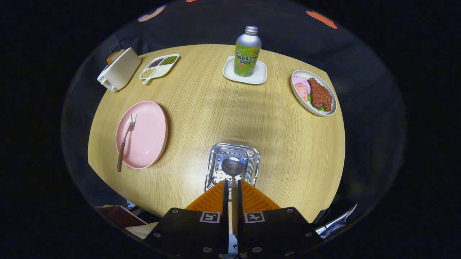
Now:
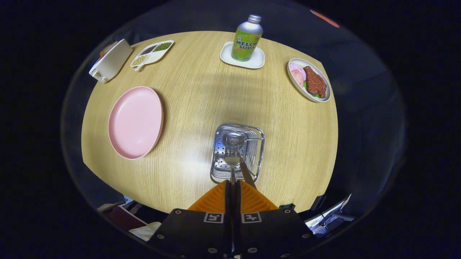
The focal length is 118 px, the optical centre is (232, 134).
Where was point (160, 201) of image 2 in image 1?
[160, 209]
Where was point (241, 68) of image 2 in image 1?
[244, 84]
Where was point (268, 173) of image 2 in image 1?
[268, 190]
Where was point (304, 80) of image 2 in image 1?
[308, 94]
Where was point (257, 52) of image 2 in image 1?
[259, 66]
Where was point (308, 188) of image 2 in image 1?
[311, 203]
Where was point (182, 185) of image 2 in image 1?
[182, 197]
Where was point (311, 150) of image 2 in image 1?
[315, 166]
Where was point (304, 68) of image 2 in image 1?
[309, 80]
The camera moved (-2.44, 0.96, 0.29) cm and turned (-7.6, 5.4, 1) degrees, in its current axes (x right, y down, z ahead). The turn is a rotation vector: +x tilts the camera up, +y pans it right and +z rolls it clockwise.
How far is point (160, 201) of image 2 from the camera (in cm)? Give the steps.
Match in image 1: (160, 209)
Lens distortion: too large to triangulate
Depth ≈ 23.2 cm
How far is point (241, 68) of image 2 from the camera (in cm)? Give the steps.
Match in image 1: (244, 84)
Lens distortion: too large to triangulate
Depth ≈ 29.6 cm
